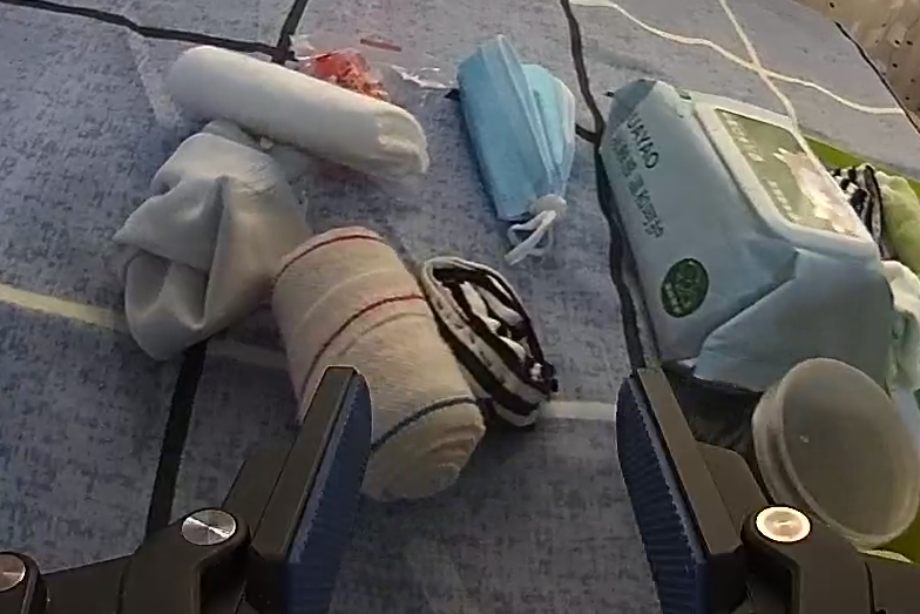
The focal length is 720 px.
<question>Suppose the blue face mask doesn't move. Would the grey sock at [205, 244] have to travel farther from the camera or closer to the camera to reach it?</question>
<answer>Farther</answer>
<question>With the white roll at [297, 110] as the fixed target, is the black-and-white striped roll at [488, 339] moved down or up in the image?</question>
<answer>Up</answer>
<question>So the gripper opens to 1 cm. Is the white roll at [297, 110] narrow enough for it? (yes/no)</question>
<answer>No</answer>
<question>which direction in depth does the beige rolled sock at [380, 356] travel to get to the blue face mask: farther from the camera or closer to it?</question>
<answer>Farther</answer>
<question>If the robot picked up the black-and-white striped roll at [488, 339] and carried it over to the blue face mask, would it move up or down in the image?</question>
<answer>Up</answer>
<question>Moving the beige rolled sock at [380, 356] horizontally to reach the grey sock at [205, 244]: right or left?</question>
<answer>Left</answer>
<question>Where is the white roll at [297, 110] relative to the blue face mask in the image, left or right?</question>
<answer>Left</answer>
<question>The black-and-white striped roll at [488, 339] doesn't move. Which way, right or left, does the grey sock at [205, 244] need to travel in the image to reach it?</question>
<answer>Right</answer>
